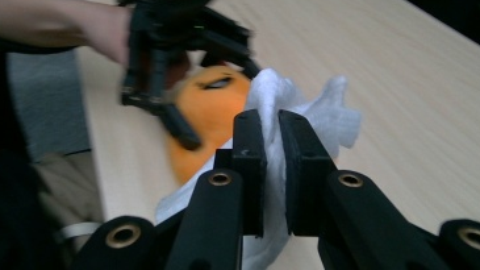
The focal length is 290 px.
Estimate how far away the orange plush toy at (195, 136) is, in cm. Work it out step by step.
Actual size ≈ 10.4 cm
Edge pixels: (178, 179), (224, 65)
Apparent size = √((224 − 178)² + (179 − 65)²) = 123 px
Depth = focal length × actual size / apparent size = 290 × 10.4 / 123 = 24.5 cm
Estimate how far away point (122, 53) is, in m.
0.25
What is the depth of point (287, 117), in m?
0.10
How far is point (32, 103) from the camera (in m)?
1.17
